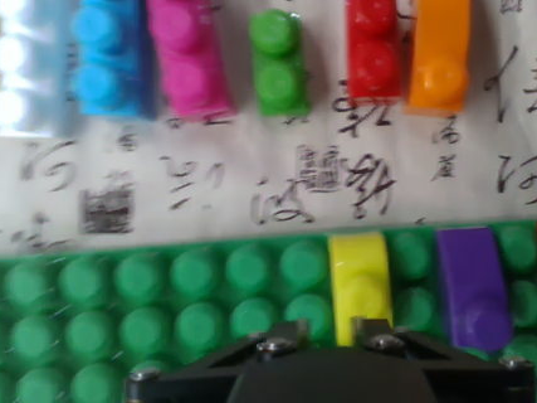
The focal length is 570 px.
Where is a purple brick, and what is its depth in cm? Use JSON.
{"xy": [478, 320], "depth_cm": 30.1}
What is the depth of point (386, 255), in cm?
32.2
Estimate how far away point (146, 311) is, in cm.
32.4
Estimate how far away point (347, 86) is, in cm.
36.7
